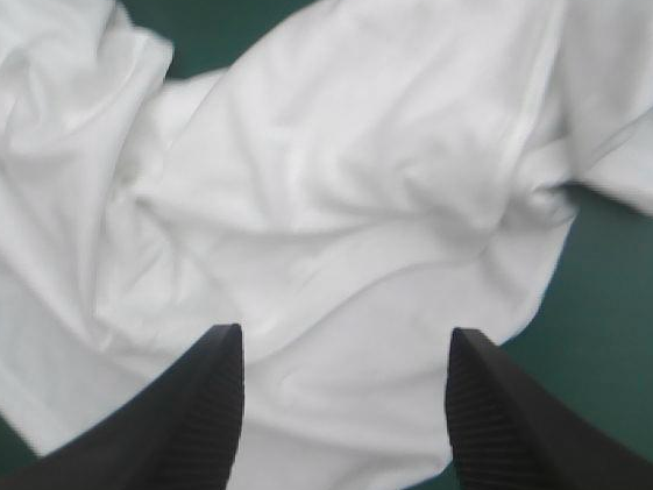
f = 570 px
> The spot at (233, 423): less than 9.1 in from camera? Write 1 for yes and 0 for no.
1
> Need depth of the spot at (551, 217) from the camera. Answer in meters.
0.246 m
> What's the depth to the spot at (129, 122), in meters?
0.282 m
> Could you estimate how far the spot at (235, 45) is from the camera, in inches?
11.3 in
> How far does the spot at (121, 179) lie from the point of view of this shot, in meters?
0.295 m
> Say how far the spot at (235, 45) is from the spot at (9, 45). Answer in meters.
0.122 m
